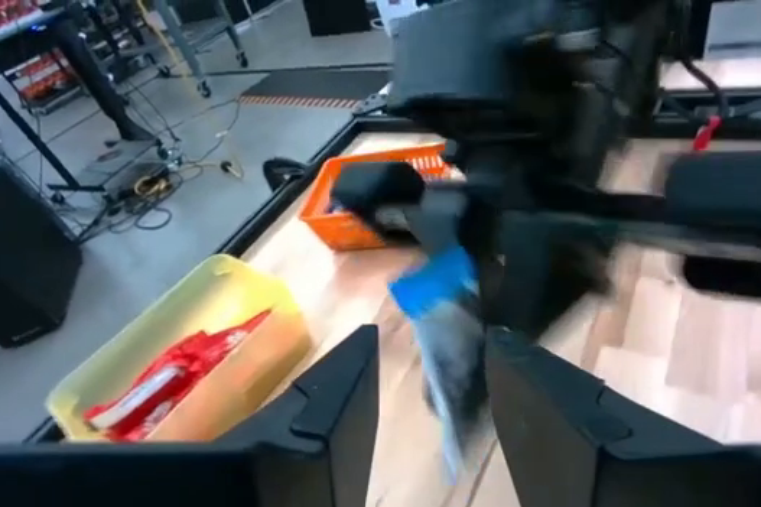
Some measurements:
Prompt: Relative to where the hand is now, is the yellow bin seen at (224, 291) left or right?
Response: left

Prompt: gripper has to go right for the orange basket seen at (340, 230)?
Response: no

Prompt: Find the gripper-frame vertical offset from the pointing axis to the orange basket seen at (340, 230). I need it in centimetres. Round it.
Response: 7cm down

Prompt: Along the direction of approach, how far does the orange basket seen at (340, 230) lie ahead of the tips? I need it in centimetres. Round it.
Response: 36cm

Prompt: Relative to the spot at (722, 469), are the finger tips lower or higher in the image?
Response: higher

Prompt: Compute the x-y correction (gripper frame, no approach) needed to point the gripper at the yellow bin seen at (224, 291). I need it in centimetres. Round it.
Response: 18cm left and 13cm down

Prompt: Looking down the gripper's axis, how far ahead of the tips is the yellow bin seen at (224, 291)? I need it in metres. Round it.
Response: 0.33m

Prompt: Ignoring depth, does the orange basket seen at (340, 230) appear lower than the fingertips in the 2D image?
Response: no

